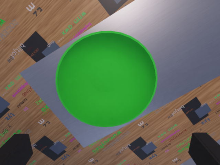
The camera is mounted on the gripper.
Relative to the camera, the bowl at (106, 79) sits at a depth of 29.4 centimetres.
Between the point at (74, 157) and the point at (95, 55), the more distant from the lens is the point at (74, 157).
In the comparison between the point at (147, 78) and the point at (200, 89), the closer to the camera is the point at (147, 78).
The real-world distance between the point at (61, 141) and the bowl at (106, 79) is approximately 19.5 centimetres.
